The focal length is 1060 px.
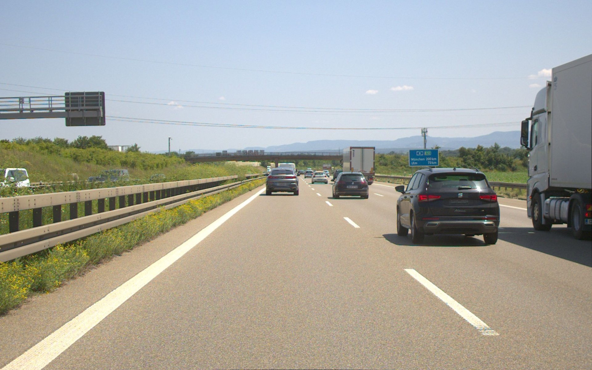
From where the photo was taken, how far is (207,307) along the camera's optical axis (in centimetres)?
1208

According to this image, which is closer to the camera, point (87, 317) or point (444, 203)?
point (87, 317)

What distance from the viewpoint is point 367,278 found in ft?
51.0

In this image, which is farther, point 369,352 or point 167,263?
point 167,263

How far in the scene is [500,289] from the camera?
554 inches

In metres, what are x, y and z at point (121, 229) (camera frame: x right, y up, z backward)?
(-3.20, -0.89, -19.61)

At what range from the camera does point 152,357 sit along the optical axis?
873 centimetres

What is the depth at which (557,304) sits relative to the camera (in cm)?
1255

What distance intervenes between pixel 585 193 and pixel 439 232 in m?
6.63

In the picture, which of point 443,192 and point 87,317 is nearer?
point 87,317

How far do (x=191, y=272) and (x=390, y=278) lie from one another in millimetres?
3054

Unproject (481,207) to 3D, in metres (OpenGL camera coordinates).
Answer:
(3.52, -0.48, -19.86)

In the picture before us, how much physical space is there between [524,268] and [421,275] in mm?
2338

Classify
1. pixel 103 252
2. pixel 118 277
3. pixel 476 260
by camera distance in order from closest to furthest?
pixel 118 277
pixel 103 252
pixel 476 260

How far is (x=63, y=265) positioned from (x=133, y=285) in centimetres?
98

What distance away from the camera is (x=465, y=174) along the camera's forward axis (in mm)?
20495

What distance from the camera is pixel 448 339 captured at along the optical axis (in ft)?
32.4

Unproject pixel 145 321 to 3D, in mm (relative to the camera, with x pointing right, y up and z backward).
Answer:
(-1532, -1437, -10890)

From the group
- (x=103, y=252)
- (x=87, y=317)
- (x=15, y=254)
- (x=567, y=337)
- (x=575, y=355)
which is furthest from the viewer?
(x=103, y=252)

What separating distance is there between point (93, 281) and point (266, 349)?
6.08 metres

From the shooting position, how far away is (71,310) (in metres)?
11.6

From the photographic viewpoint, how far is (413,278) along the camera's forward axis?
1548 centimetres

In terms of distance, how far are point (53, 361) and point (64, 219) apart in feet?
27.6
